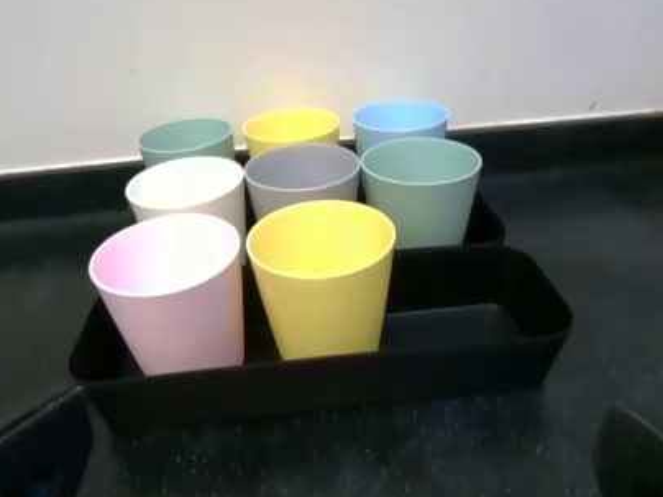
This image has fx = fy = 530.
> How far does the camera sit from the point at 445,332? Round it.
About 33 centimetres from the camera.
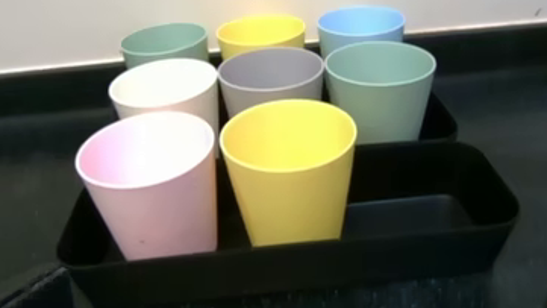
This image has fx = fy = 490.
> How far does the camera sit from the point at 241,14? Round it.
About 46 centimetres from the camera.
